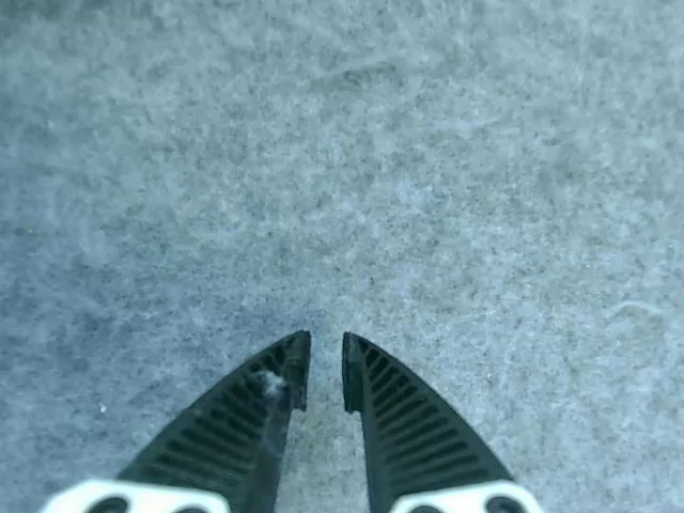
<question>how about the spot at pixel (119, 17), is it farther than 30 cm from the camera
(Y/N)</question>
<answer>N</answer>
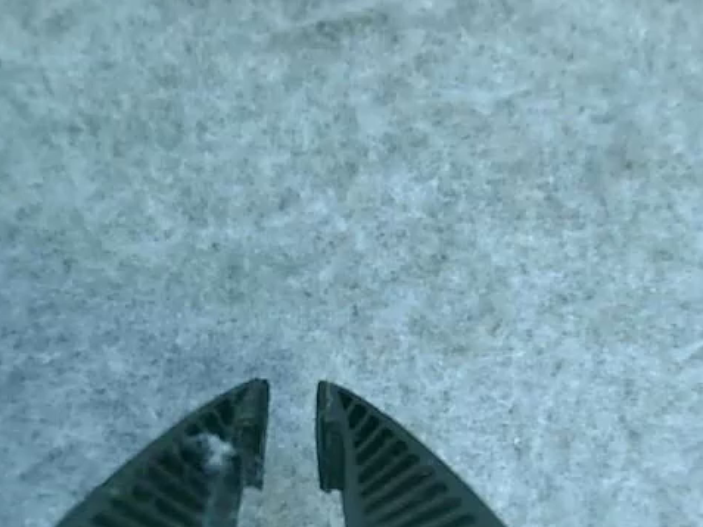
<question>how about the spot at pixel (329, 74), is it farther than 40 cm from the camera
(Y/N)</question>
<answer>N</answer>
